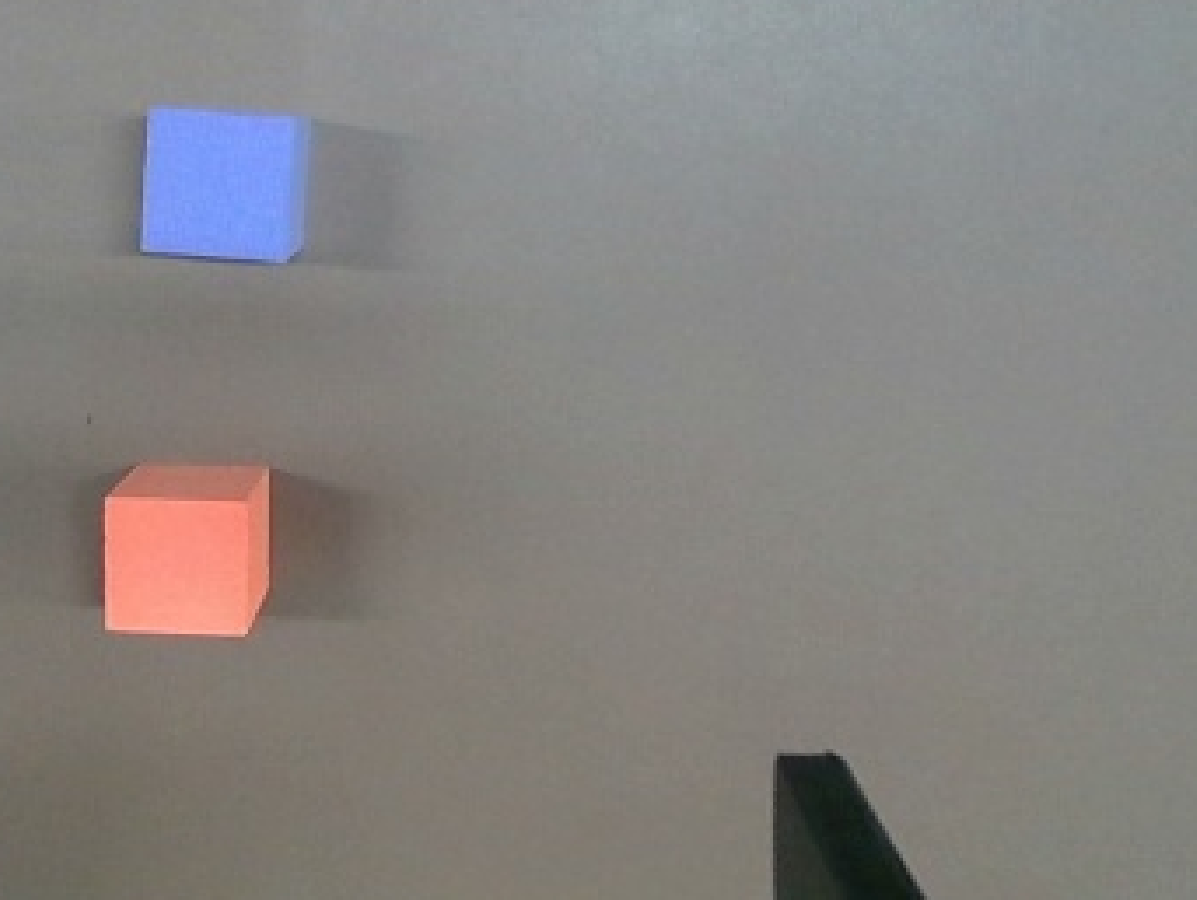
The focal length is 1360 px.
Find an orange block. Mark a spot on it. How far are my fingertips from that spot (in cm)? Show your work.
Where the fingertips would meet: pixel (378, 782), depth ≈ 16.4 cm
Orange block: pixel (183, 527), depth ≈ 58.0 cm
Forward = object depth - fingertip depth = 58.0 - 16.4 = 41.6 cm
Right of the fingertips ≈ -11.1 cm
Down from the fingertips ≈ 4.2 cm
Straight-line distance = √(forward² + right² + down²) = √(41.6² + (-11.1)² + 4.2²) = 43.3 cm
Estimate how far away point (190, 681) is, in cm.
65.2
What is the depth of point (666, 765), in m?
0.653
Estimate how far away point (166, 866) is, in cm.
66.6
